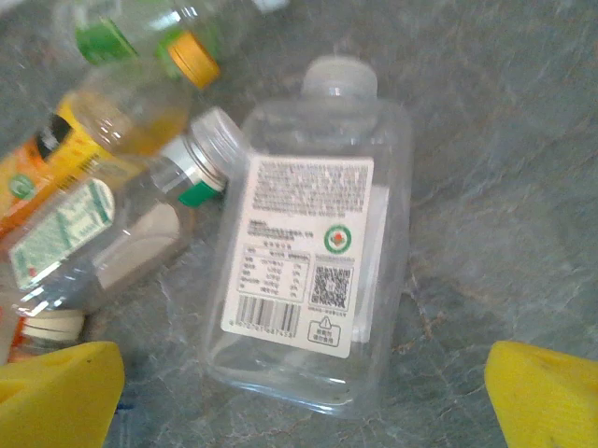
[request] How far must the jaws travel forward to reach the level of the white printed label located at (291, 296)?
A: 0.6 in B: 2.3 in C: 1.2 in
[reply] B
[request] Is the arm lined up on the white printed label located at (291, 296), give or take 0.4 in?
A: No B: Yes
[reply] A
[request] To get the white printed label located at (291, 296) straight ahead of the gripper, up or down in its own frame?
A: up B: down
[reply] B
